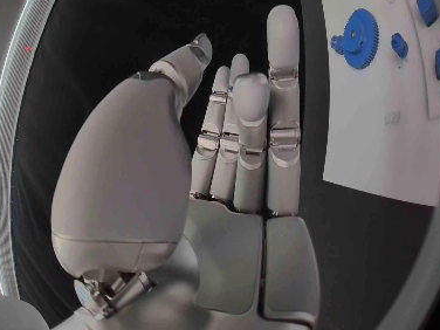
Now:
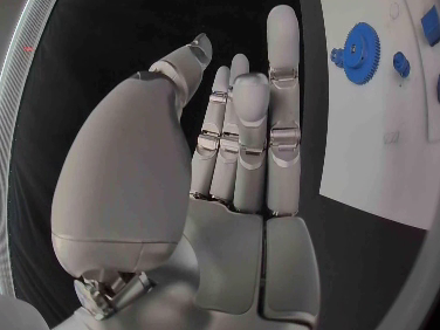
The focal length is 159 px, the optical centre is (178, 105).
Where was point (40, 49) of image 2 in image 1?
[40, 49]
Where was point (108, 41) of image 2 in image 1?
[108, 37]
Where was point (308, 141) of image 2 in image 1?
[310, 128]
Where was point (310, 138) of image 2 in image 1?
[312, 125]
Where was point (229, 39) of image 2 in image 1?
[230, 32]
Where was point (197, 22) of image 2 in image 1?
[196, 15]
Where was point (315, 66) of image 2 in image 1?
[315, 53]
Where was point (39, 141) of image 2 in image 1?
[40, 139]
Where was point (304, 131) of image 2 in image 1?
[306, 120]
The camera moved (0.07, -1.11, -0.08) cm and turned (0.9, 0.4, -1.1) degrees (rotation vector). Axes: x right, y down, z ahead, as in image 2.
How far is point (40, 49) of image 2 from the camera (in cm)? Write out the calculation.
Match in image 1: (40, 49)
Lens distortion: too large to triangulate
Depth by eye ≈ 92.8 cm
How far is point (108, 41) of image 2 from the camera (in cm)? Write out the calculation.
Match in image 1: (108, 37)
Lens distortion: too large to triangulate
Depth by eye ≈ 70.6 cm
